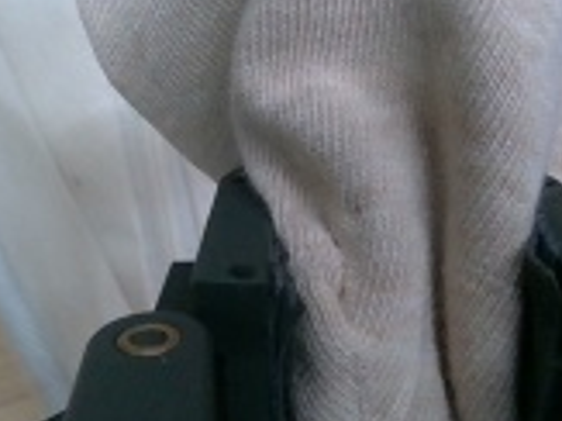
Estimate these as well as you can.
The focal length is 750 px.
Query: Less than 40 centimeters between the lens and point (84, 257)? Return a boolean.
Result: True
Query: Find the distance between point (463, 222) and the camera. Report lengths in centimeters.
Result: Roughly 8.9 centimeters
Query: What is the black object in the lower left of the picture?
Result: Part of a gripper
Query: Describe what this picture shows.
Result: A close-up of a folded piece of beige knitted fabric, likely a sock, between the black jaws of a gripper, with a pale surface behind it.
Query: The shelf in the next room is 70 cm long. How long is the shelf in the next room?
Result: The shelf in the next room is 70 cm long.
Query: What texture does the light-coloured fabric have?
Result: Fine ribbed knit
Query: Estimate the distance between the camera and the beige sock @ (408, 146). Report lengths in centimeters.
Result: Roughly 9.0 centimeters
